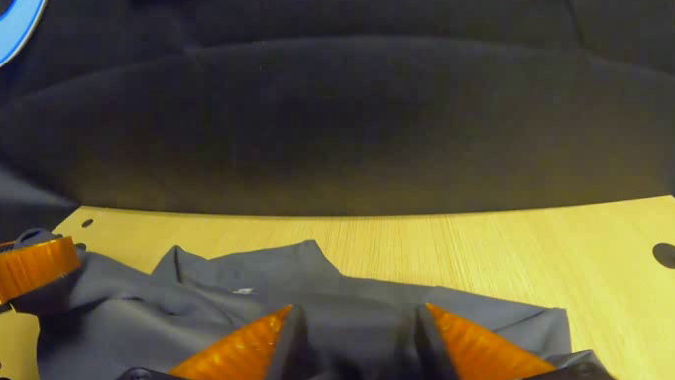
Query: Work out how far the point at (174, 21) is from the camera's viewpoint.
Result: 22.1 cm
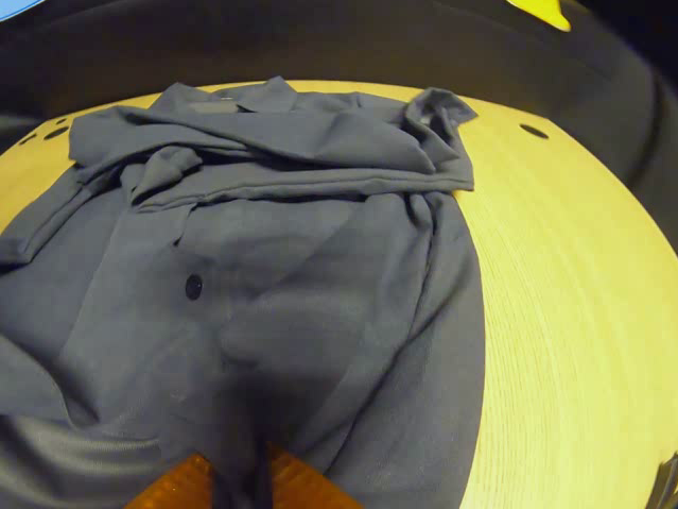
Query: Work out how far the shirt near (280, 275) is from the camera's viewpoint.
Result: 19.8 cm
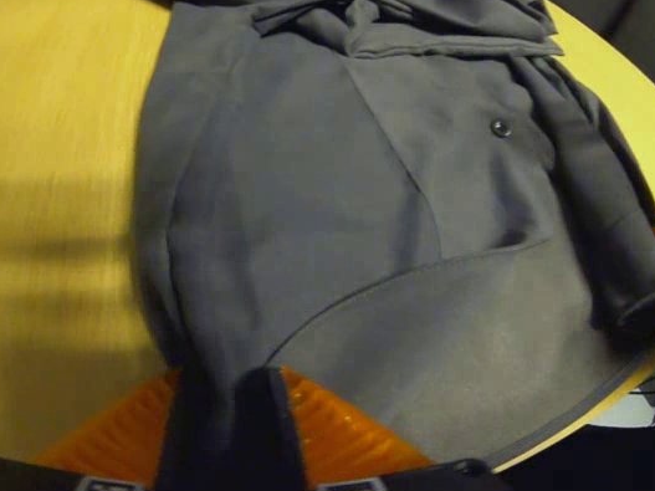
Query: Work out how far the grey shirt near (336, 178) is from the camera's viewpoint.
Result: 19.2 cm
